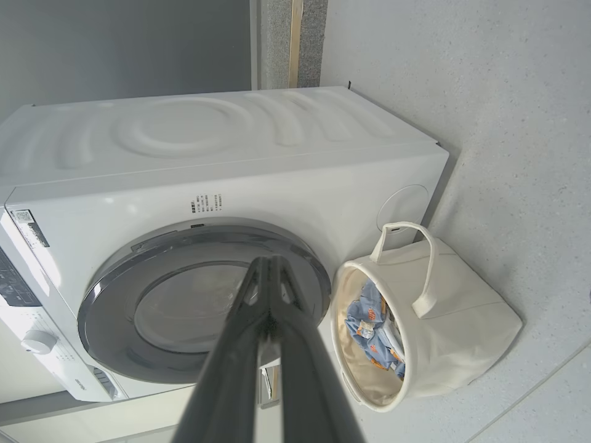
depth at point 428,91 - 499 mm
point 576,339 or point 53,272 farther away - point 53,272
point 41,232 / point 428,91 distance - 605 mm
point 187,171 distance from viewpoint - 394 mm
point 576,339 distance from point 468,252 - 164 mm
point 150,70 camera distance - 788 mm
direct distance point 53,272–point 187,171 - 254 mm
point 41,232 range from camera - 368 mm
